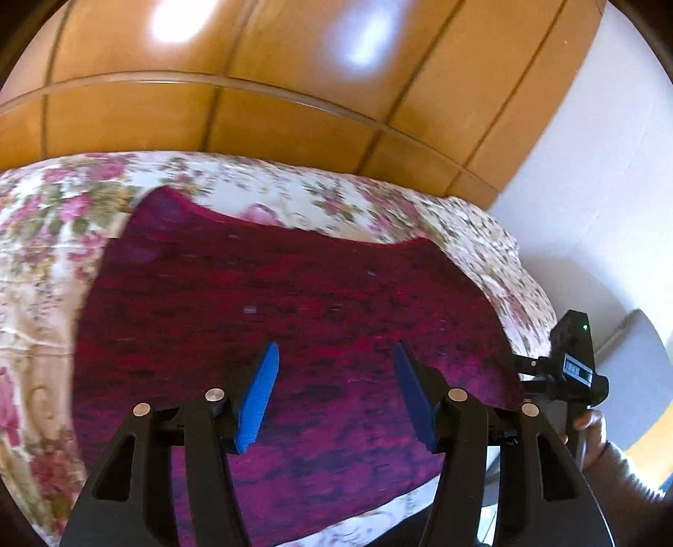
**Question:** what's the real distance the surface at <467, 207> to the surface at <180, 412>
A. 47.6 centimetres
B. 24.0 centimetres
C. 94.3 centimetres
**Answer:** C

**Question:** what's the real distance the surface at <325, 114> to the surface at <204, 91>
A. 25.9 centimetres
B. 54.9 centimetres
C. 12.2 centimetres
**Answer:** A

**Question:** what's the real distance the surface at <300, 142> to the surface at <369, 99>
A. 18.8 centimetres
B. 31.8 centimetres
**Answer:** A

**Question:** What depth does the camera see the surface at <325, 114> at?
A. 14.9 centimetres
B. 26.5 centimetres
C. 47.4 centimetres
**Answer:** C

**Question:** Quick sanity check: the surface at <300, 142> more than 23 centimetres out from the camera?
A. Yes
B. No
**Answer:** A

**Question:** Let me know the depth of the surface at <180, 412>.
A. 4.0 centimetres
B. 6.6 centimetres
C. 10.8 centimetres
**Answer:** B

